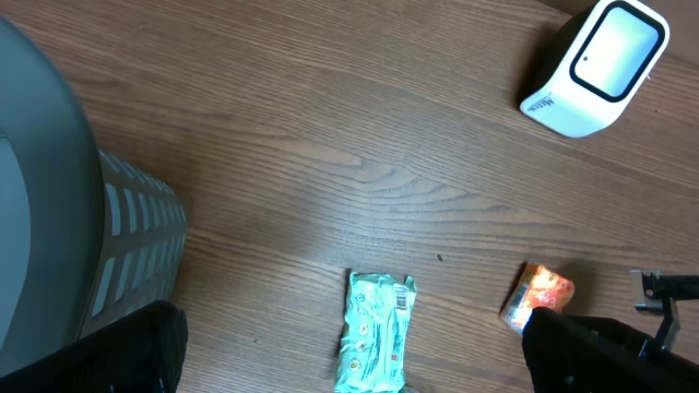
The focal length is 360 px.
The TCP, moving up or down in the tool frame to center on the white barcode scanner, needs to go 5.6 cm up.
The white barcode scanner lies at roughly 35.6 cm from the camera.
The left/right displacement of the white barcode scanner relative to the tool tip is 26.3 cm right.
The axial distance from the jaws to the teal packet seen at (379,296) is 21.7 cm.
